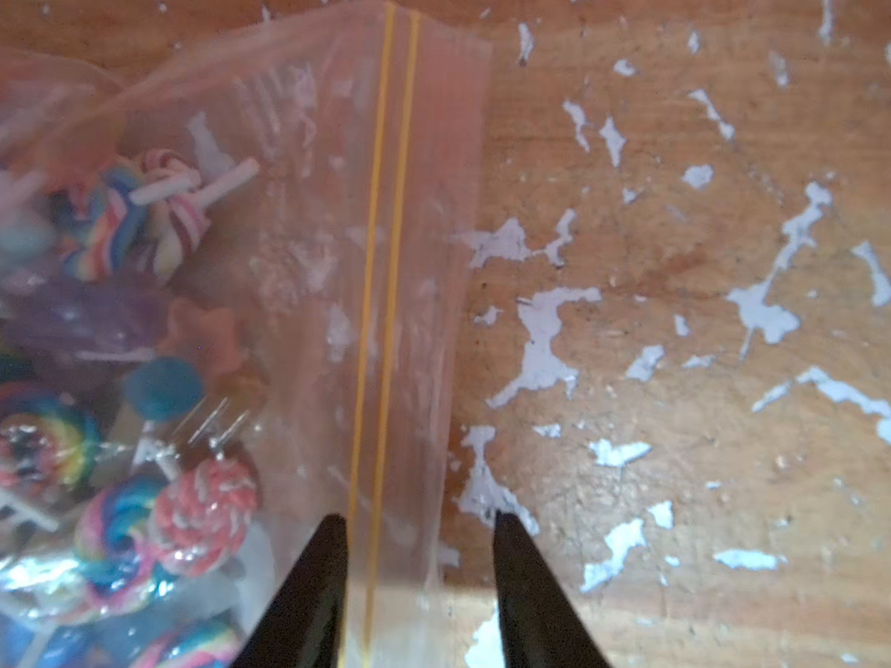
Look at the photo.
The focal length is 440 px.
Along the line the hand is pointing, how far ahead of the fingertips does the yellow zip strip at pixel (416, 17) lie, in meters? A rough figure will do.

Approximately 0.06m.

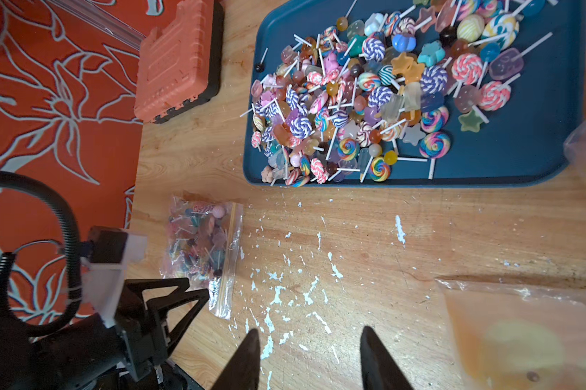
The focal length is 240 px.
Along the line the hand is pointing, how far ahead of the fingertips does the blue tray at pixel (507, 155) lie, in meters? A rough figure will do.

Approximately 0.14m.

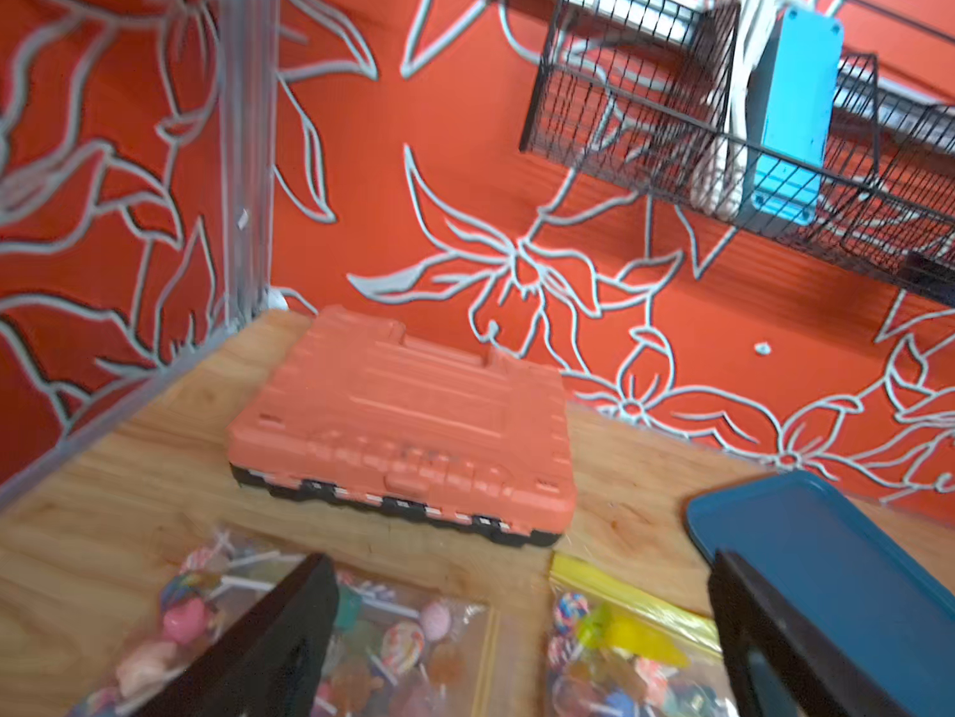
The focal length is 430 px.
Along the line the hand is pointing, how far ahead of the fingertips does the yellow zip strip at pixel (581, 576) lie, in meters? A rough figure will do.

Approximately 0.16m.

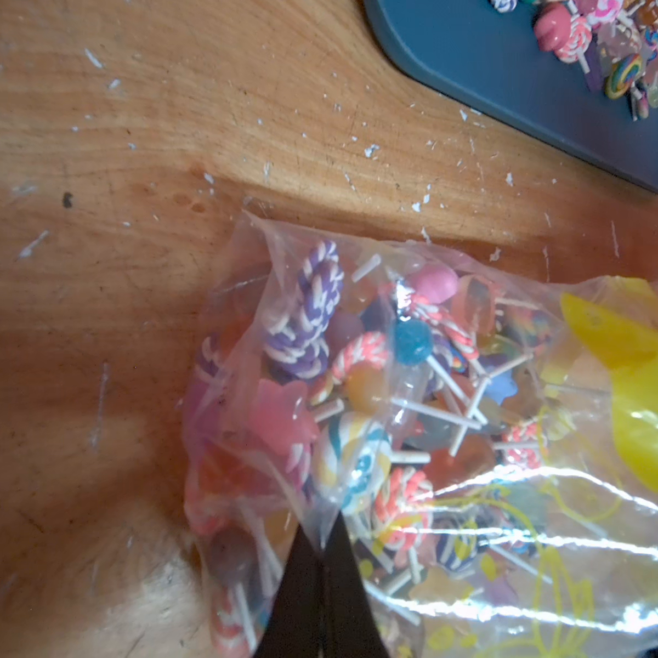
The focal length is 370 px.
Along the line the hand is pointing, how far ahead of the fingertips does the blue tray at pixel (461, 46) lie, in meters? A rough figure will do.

Approximately 0.16m.

